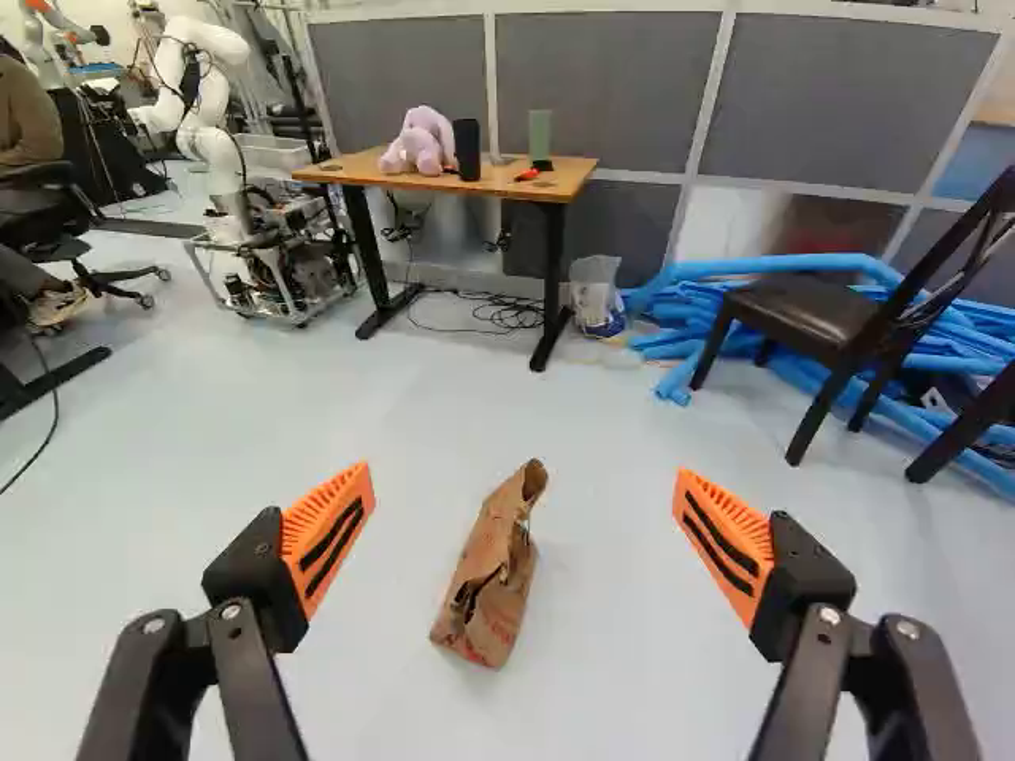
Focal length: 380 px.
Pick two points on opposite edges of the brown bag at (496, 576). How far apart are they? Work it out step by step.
Physical size ≈ 45.4 cm
Opposite edges: (465, 656), (541, 463)
Size in the image = √((541 − 465)² + (656 − 463)²) = 207 px
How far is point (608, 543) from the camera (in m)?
1.061
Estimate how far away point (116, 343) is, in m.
1.798
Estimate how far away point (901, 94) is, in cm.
122.0
